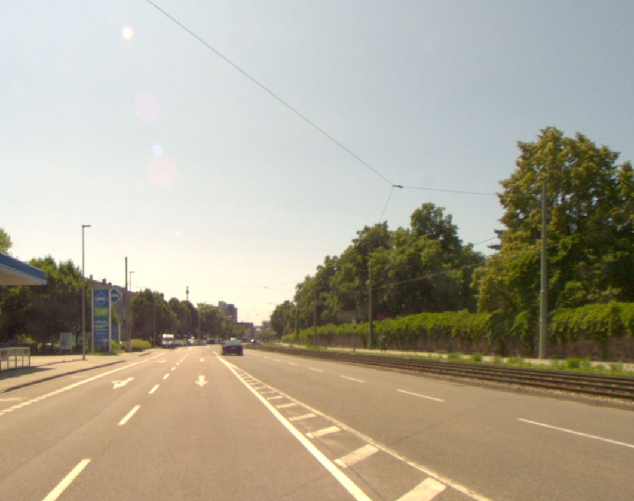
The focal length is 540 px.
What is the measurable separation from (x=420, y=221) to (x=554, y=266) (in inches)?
1440

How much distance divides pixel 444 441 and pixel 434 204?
219ft

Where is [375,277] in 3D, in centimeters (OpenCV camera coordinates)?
(613, 353, 6715)

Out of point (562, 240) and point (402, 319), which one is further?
point (402, 319)

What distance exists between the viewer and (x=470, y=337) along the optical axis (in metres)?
44.1

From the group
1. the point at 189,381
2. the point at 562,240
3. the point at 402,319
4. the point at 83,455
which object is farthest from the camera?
the point at 402,319

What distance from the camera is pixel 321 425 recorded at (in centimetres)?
979

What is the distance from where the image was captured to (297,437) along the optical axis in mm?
8691

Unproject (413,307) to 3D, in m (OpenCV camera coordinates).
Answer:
(10.61, 7.13, 67.64)

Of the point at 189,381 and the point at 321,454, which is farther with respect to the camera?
the point at 189,381

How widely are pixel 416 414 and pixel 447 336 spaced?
37.7 meters

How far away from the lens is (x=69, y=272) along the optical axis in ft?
196

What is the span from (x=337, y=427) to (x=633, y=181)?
118 ft

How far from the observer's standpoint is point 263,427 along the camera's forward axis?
9.54 metres

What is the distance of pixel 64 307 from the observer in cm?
5628

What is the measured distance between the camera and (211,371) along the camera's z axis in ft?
83.4

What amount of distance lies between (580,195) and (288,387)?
30148mm

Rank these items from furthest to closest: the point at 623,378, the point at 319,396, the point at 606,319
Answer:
1. the point at 606,319
2. the point at 623,378
3. the point at 319,396

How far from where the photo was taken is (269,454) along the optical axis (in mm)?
7362

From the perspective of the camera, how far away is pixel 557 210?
39185 mm

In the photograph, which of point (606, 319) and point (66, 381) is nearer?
point (66, 381)

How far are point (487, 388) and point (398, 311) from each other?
4814 centimetres

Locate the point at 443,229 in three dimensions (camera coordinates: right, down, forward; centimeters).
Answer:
(1454, -200, 7324)
